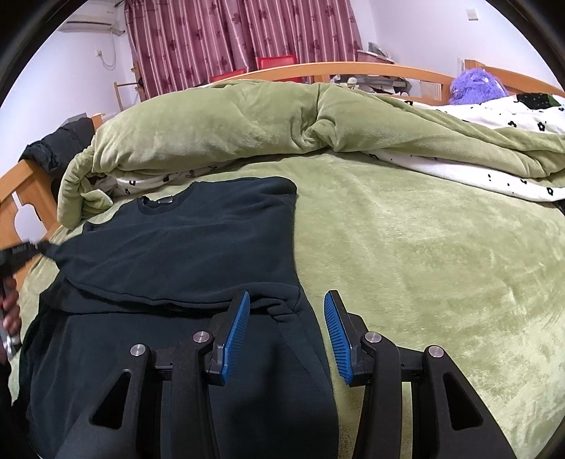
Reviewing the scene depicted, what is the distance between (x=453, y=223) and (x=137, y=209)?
1.973 feet

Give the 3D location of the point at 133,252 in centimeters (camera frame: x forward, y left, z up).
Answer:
(24.7, 21.2, -1.7)

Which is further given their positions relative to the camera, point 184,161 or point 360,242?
point 184,161

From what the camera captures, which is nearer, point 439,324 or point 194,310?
point 439,324

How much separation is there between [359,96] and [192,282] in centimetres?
49.6

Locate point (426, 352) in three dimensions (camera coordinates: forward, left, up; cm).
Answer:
(6.4, -5.4, -4.3)

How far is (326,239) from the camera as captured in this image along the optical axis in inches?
10.10

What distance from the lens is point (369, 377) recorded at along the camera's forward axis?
0.198 ft

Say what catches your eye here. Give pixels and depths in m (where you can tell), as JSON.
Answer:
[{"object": "purple plush toy", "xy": [476, 85]}, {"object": "rolled green quilt", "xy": [230, 131], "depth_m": 0.425}, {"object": "sweatshirt", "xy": [197, 240], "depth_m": 0.234}]

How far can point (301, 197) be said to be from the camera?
340 millimetres

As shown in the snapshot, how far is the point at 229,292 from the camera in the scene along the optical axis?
0.602 feet

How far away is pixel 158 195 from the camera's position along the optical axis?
0.471 m

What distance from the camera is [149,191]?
1.690 ft

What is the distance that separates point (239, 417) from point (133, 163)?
1.903 ft

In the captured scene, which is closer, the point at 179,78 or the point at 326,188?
the point at 326,188

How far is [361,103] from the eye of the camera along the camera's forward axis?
38.5 centimetres

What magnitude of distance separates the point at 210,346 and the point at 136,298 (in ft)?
0.622

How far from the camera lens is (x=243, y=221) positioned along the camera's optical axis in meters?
0.268
